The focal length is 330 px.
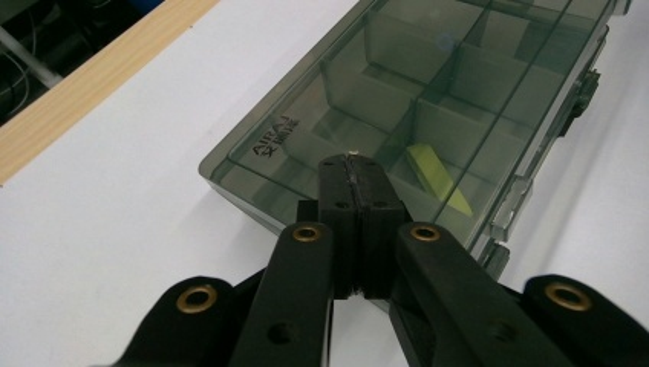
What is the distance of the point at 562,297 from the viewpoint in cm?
6.1

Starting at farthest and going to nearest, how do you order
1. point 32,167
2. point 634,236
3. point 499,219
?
point 32,167
point 634,236
point 499,219

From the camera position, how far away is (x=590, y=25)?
0.19 m

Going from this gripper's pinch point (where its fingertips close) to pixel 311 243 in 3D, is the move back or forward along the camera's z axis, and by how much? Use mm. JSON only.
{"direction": "back", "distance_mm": 39}

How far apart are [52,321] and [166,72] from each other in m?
0.20

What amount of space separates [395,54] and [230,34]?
15.6 cm

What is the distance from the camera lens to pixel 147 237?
207 millimetres

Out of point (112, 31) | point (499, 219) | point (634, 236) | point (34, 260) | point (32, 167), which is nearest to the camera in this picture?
point (499, 219)

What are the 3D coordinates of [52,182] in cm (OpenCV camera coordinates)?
(-19.9, -0.1, 24.1)

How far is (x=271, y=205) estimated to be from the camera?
15.6cm

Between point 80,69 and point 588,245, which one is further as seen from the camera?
point 80,69

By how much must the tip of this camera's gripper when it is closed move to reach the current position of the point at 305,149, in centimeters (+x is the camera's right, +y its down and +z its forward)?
(-2.0, -2.0, 6.1)

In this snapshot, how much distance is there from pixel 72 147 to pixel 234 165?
173mm

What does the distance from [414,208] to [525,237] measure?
0.08 m

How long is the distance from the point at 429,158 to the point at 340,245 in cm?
12.8

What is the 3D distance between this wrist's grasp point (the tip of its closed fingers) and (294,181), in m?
0.06

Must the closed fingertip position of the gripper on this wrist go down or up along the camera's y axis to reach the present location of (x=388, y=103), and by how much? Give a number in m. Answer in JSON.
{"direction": "up", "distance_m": 0.049}

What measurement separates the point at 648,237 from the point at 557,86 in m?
0.09

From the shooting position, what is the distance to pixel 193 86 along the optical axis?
26.9 cm

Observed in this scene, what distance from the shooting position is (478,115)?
0.707 feet

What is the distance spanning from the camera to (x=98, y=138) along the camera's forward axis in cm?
25.6

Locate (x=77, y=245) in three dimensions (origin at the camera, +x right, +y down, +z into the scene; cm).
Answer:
(-15.9, 4.0, 21.2)

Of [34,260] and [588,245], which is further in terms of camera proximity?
[34,260]

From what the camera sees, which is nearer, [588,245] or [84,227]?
[588,245]

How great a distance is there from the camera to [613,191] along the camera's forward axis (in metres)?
0.18

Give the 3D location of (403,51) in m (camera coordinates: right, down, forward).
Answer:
(0.052, -0.088, 0.219)

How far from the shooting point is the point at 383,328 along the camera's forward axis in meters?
0.16
